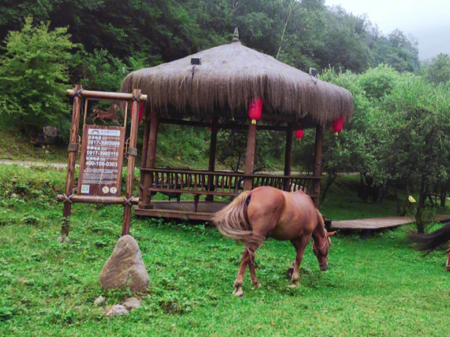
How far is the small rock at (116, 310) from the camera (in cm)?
512.1
